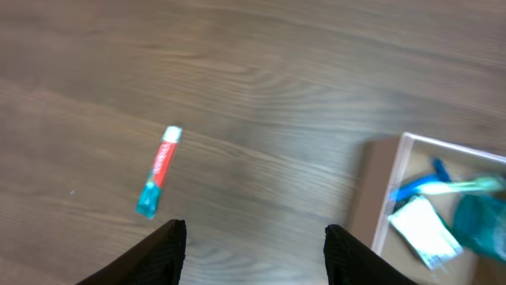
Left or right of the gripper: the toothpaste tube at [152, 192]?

Left

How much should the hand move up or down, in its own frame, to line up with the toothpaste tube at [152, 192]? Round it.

Down by 17 cm

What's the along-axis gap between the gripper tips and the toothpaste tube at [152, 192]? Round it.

25 cm

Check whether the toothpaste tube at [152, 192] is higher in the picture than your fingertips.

Yes

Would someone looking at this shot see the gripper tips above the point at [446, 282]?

Yes

